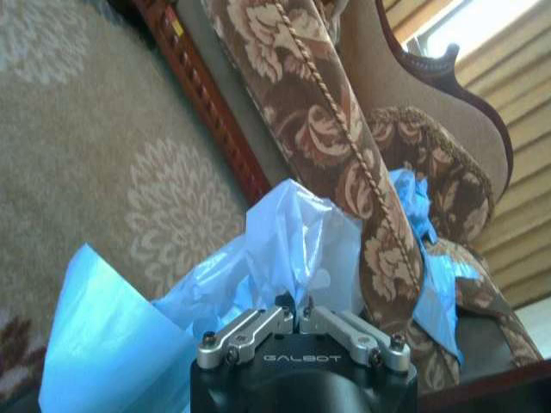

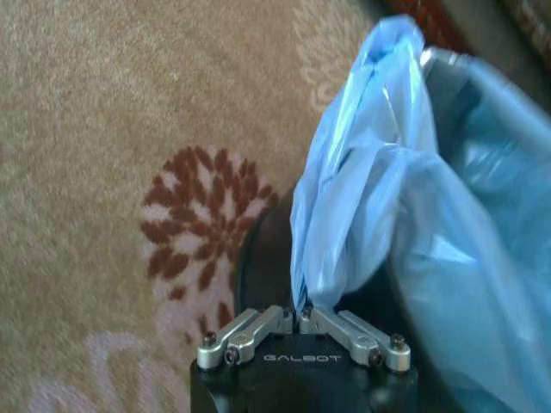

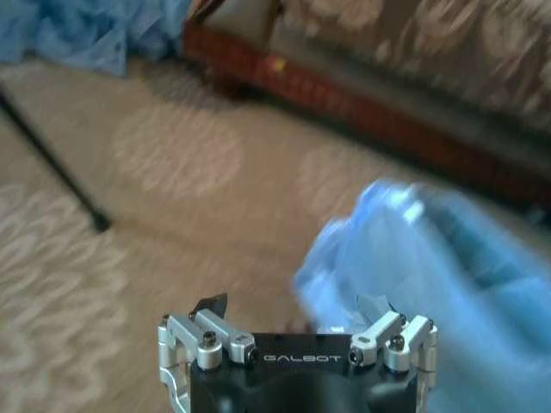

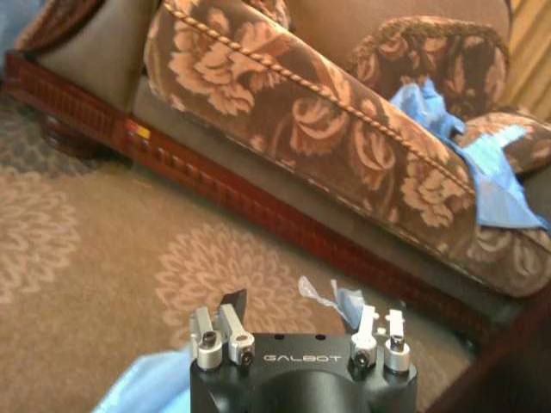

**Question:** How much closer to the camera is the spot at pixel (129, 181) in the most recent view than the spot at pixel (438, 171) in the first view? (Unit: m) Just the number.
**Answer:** 0.597

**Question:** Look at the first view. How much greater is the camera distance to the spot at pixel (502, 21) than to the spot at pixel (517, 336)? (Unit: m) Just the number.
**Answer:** 0.776

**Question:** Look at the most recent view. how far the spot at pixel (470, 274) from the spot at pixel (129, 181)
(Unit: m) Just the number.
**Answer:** 1.053

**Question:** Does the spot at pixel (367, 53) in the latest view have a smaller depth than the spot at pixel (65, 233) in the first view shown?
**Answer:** No.

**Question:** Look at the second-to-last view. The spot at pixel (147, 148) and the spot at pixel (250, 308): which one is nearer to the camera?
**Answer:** spot at pixel (250, 308)

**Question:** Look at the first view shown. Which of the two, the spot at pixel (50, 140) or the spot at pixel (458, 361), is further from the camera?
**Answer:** spot at pixel (458, 361)

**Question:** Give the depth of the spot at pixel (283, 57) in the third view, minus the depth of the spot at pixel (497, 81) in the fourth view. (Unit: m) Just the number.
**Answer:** -0.537

